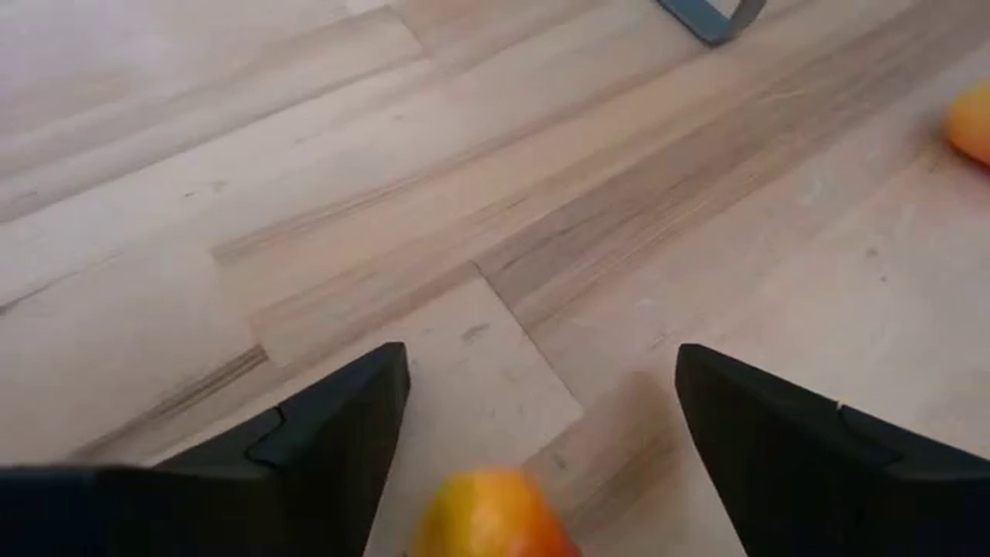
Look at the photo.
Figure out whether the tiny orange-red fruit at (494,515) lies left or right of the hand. Going by the photo, left.
